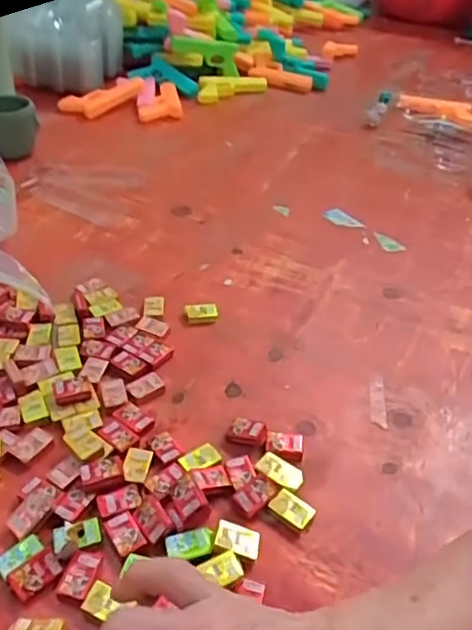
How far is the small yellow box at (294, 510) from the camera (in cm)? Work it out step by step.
Opposite edges: (273, 497), (310, 523)
Actual span ≈ 2.8 cm
Apparent span = √((310 − 273)² + (523 − 497)²) = 45 px
Focal length ≈ 600 px
Depth = focal length × actual span ÷ apparent span = 600 × 2.8 ÷ 45 = 37.3 cm
